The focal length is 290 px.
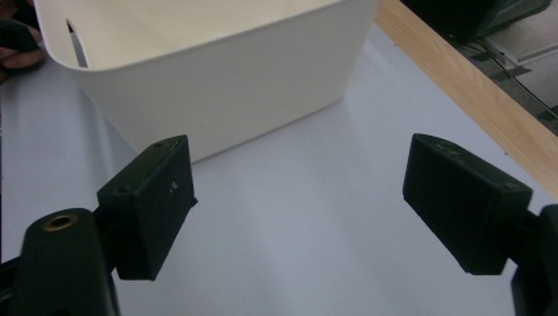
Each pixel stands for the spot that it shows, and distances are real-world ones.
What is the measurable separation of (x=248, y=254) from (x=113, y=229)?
199 millimetres

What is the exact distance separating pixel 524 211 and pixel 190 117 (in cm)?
20.9

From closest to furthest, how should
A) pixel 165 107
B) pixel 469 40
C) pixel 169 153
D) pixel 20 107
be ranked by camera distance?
pixel 169 153 < pixel 165 107 < pixel 20 107 < pixel 469 40

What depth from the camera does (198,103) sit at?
21.7 cm

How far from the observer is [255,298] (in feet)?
0.78

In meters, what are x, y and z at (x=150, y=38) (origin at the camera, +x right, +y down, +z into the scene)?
(-0.150, -0.139, 0.333)

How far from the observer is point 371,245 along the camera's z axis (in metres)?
0.26

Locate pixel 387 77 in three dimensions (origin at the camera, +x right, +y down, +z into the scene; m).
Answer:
(0.143, -0.106, 0.375)

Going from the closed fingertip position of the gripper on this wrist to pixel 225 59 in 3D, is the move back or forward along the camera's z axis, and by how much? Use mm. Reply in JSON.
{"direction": "forward", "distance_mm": 83}

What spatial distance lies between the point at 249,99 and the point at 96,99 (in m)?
0.11

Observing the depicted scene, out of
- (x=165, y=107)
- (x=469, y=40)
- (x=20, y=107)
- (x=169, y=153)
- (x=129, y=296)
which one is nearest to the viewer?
(x=169, y=153)

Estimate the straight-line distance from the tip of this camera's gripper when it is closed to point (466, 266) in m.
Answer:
0.06

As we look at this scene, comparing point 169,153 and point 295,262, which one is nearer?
point 169,153

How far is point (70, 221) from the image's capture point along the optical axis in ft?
0.22

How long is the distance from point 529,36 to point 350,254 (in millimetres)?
1942

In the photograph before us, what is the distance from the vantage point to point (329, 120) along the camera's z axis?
336 mm

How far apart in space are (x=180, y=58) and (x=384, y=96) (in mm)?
265

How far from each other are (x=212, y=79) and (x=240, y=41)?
3.5 centimetres

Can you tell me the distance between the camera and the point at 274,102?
26.6 centimetres

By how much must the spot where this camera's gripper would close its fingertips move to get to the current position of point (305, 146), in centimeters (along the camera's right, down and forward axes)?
(2.1, -1.9, 20.4)

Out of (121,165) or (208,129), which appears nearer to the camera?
(208,129)

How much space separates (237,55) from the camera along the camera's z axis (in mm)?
198

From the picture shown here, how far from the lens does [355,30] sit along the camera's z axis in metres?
0.24

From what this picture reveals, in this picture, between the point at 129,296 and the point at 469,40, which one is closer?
the point at 129,296

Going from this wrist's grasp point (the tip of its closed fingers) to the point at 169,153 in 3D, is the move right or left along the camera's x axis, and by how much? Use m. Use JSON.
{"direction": "left", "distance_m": 0.042}

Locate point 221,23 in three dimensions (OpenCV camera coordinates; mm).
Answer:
(-72, -171, 361)

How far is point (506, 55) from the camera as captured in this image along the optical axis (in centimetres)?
144.3
